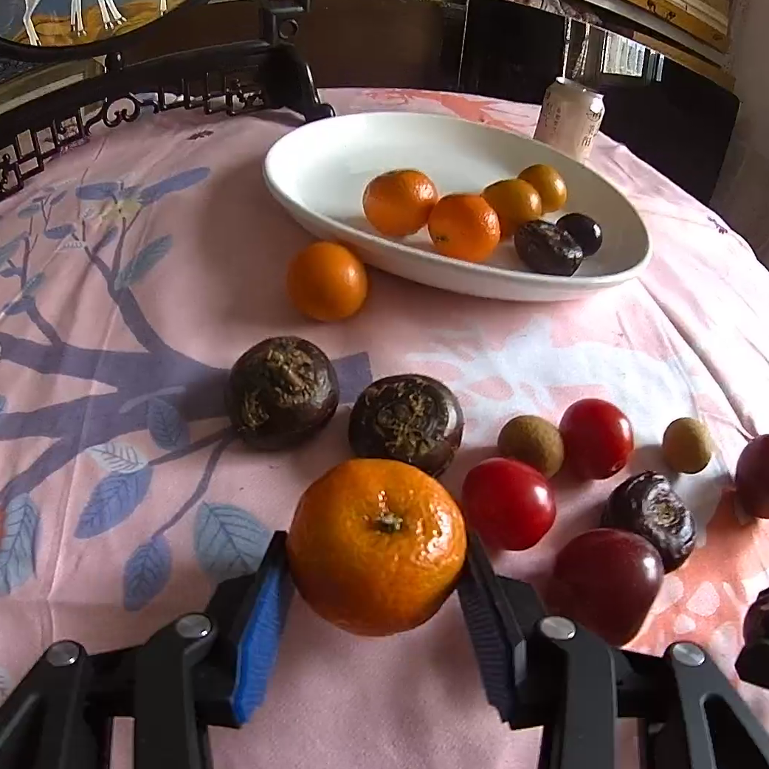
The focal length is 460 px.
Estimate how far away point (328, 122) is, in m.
0.291
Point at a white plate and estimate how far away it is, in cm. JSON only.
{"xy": [318, 172], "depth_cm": 27.4}
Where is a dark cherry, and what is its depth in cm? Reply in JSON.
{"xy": [588, 235], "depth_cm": 23.8}
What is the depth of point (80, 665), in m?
0.061
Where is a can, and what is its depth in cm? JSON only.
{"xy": [572, 108], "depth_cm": 33.9}
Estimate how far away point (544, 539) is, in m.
0.151
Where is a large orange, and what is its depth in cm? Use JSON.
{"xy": [375, 538], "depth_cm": 10.0}
